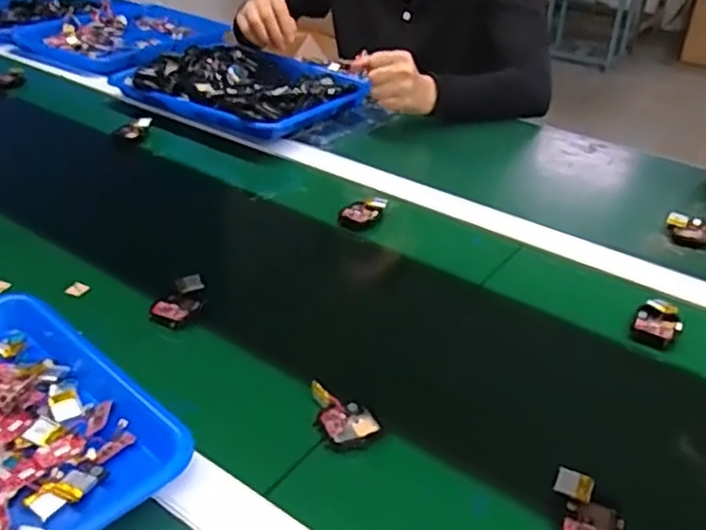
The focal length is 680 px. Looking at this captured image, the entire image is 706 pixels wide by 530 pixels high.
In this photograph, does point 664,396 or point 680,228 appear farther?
point 664,396

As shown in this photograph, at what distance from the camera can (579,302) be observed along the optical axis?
2.029 feet

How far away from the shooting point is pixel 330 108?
89.0 centimetres

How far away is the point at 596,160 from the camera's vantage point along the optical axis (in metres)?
0.88

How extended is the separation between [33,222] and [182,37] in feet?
1.78

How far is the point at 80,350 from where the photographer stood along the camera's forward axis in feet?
1.72

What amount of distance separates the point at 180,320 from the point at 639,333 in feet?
1.27

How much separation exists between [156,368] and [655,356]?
1.360ft

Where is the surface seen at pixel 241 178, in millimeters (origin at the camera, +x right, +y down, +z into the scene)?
(-141, -110, 865)

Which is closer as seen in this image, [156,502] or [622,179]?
[156,502]

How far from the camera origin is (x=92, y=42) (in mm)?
1120

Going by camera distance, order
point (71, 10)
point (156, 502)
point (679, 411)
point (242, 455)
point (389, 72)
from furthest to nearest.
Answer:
point (71, 10) > point (389, 72) > point (679, 411) > point (242, 455) > point (156, 502)

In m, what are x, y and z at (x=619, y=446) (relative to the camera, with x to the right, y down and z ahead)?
(0.311, 0.212, 0.793)

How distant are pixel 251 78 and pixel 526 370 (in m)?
0.55

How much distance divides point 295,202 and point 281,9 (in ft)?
0.91

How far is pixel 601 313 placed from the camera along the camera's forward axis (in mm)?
605

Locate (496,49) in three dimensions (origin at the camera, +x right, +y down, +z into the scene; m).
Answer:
(0.214, -0.322, 1.014)

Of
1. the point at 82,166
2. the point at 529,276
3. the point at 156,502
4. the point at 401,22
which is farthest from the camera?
the point at 82,166

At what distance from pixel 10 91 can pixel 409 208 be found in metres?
0.65

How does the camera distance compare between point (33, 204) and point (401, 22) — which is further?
point (33, 204)

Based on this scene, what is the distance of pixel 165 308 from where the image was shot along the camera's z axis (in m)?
0.57

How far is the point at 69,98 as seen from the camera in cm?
101.3

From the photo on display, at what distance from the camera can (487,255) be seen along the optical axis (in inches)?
26.49
